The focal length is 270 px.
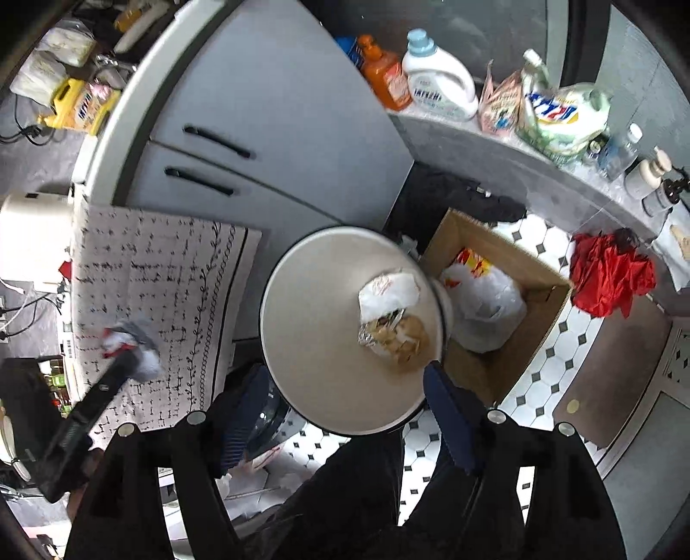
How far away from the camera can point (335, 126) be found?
1.575 ft

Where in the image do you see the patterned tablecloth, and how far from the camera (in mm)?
(164, 302), 340 mm

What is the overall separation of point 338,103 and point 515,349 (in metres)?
0.691

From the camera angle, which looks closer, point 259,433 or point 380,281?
point 380,281

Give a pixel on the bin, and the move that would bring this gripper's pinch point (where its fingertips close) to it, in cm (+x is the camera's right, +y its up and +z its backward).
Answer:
(319, 310), offset (-4.3, 1.0, -31.0)

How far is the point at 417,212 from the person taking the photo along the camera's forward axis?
87.0cm

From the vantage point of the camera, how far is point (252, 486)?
111.5 cm

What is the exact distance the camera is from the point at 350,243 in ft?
1.049

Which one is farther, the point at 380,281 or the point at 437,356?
the point at 380,281

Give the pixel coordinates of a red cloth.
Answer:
[610,276]

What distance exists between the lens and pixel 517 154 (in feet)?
1.569

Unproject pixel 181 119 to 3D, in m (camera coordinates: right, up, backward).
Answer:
(-0.217, 0.232, -0.244)

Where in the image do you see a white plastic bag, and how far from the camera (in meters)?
[487,302], 0.745 meters

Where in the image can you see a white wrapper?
(388, 293)

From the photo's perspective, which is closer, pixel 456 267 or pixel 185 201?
pixel 185 201

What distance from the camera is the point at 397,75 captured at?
46.0 centimetres

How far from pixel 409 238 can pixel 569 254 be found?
0.620m

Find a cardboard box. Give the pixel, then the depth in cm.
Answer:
(539, 267), 41.6 cm

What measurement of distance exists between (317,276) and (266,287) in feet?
0.269

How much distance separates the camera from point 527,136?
15.83 inches

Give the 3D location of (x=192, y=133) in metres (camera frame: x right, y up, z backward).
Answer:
(-0.206, 0.219, -0.266)

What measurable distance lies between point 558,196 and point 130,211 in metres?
0.923

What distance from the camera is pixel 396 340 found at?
0.463m
